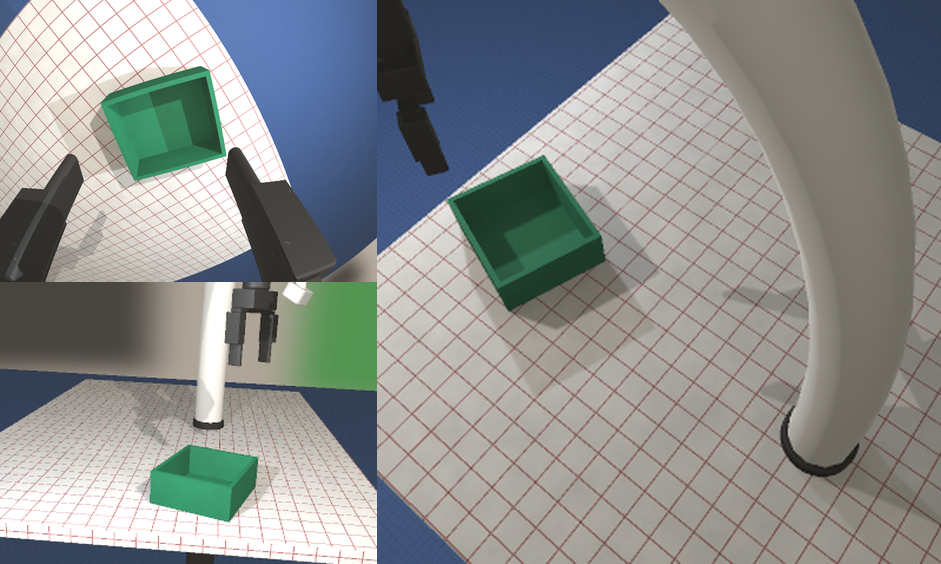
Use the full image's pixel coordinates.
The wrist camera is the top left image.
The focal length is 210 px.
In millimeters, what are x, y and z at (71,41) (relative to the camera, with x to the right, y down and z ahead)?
(-197, -172, 290)

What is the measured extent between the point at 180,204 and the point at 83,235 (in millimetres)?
299

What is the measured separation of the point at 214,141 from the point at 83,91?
0.262 m

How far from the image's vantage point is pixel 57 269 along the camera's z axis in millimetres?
583

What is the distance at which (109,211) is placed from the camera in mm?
465

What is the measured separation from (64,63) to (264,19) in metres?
0.946

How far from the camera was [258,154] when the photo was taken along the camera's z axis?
447 mm

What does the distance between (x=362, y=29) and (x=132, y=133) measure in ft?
5.207

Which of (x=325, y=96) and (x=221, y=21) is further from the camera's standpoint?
(x=325, y=96)

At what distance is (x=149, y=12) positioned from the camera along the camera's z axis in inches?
11.52

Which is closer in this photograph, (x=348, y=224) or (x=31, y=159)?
(x=31, y=159)

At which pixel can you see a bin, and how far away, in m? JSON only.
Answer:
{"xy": [166, 122], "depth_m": 0.381}

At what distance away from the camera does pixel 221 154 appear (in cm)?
35.8

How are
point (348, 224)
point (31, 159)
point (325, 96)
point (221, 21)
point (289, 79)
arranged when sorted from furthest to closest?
1. point (348, 224)
2. point (325, 96)
3. point (289, 79)
4. point (221, 21)
5. point (31, 159)

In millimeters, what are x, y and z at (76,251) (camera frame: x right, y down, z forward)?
(-347, 358, 531)

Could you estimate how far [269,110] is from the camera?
1.096 m

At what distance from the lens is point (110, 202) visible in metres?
0.452

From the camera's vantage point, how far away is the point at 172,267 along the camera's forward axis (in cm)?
61.5
